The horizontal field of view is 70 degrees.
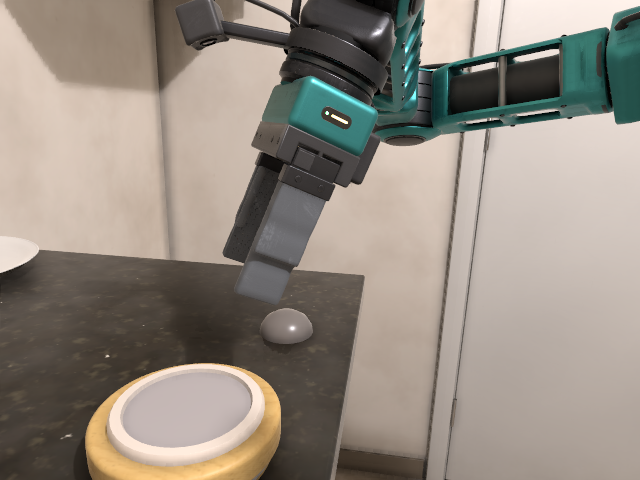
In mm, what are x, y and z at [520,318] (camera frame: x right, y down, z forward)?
(542, 212, 1225)

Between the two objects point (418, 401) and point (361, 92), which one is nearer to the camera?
point (361, 92)

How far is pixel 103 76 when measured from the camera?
981 millimetres

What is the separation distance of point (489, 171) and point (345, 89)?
0.961m

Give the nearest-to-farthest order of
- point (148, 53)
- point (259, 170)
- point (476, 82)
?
point (259, 170) → point (476, 82) → point (148, 53)

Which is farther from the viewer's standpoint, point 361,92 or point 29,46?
point 29,46

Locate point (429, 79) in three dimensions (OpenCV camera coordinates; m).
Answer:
(0.130, -0.191, 0.539)

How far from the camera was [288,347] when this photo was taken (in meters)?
0.364

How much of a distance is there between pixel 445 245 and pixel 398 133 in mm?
717

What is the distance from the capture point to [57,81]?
848 millimetres

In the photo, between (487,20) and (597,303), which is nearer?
(487,20)

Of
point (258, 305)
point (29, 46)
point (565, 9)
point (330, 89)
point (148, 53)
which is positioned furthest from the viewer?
point (148, 53)

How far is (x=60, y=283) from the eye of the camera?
0.482 metres

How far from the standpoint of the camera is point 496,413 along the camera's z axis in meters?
1.309

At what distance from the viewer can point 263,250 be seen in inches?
10.49

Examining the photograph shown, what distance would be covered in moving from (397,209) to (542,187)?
36.0 cm

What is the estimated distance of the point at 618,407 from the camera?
1.248m

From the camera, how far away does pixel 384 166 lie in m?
1.178

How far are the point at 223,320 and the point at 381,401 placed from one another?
1074 mm

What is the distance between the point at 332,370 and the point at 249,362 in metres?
0.063

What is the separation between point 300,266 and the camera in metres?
1.287

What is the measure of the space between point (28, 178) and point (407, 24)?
2.452 ft

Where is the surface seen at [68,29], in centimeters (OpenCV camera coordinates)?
(-48.1, -40.3, 86.8)
